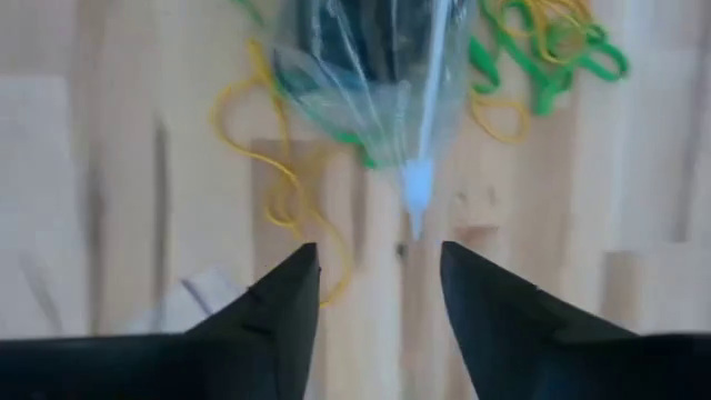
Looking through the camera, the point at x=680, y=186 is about 29 cm away.
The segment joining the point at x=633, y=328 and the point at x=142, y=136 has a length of 39 cm.
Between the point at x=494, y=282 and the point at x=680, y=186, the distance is 32 cm.
